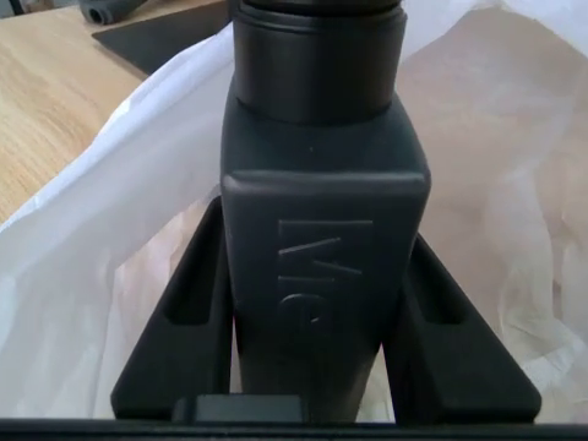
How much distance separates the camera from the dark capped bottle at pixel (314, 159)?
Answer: I'd estimate 65 mm.
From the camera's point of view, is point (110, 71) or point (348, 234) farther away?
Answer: Point (110, 71).
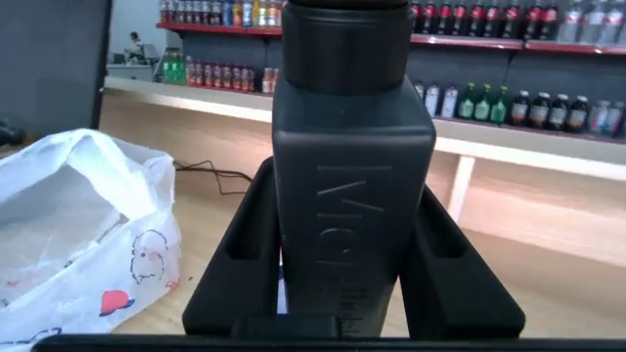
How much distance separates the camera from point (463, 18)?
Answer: I'd estimate 1546 mm.
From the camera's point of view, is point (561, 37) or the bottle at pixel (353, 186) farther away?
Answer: Point (561, 37).
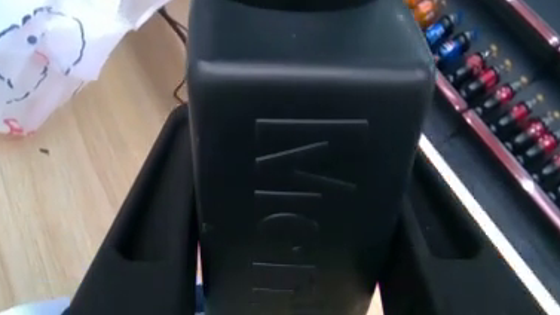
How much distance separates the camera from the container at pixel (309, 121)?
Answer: I'd estimate 66 mm.
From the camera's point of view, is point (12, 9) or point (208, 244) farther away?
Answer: Point (12, 9).
